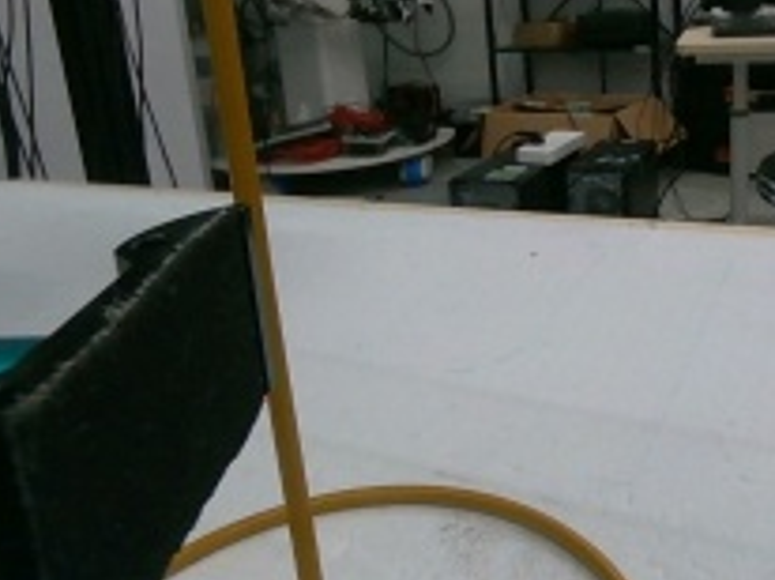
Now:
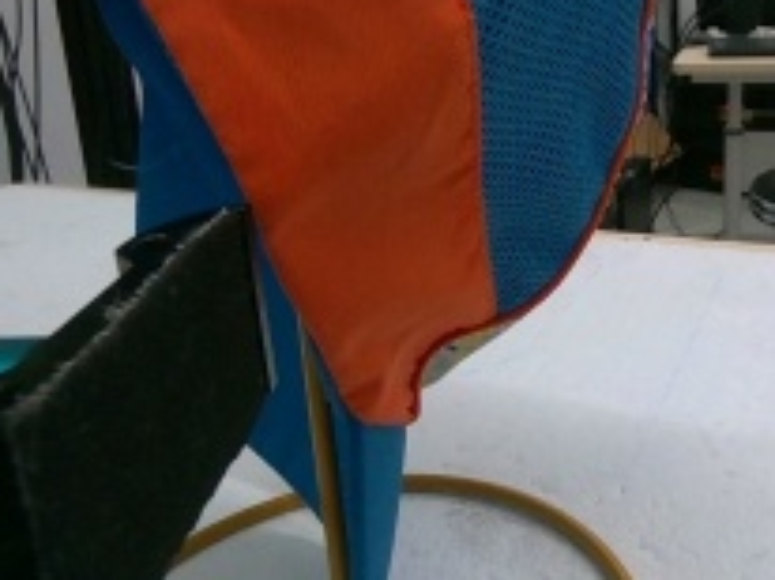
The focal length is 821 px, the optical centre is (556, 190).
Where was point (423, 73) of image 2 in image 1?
moved
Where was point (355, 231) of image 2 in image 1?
moved
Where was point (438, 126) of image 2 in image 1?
moved
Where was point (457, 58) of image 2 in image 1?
moved
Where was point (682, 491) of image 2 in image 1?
[694, 499]
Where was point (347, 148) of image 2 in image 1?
moved
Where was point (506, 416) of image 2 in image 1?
[504, 418]
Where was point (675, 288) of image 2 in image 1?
[682, 276]
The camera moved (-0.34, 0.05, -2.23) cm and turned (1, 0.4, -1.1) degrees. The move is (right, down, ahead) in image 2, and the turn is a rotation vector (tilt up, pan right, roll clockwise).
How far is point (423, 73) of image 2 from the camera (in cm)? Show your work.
In image 1: it moved, so can't triangulate
Depth by eye ≈ 10.5 cm
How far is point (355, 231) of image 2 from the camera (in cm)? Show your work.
In image 1: it moved, so can't triangulate
Depth by eye ≈ 11.1 cm
